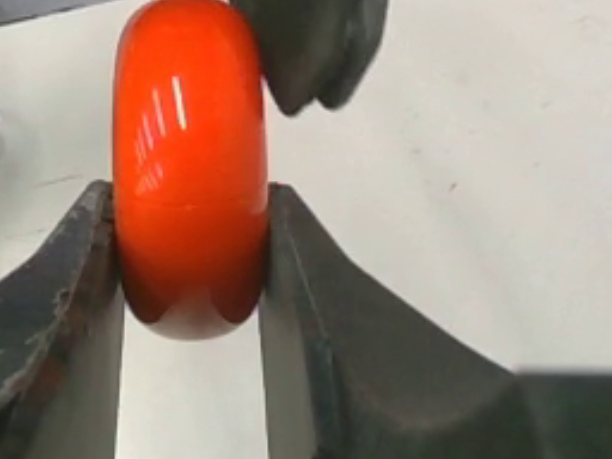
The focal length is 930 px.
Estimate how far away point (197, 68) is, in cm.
11.5
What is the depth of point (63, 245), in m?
0.11
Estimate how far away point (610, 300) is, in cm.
42.0
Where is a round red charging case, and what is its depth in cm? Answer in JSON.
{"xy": [192, 158], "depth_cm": 11.2}
